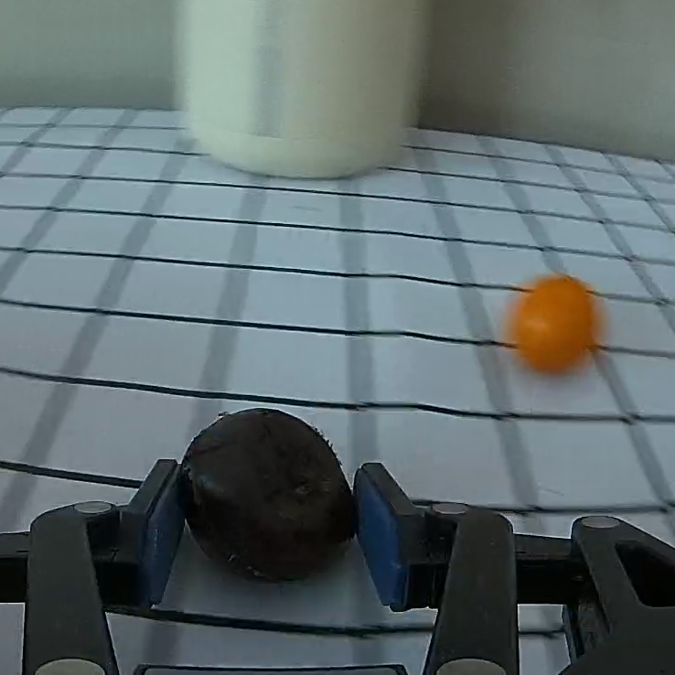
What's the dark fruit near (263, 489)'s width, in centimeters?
Roughly 3.4 cm
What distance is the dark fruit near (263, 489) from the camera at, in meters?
Roughly 0.134 m
